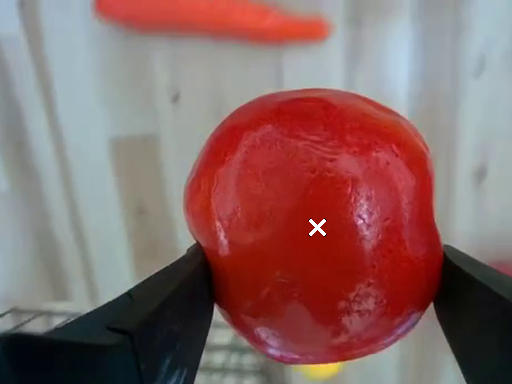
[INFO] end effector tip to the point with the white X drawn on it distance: 0.031 m
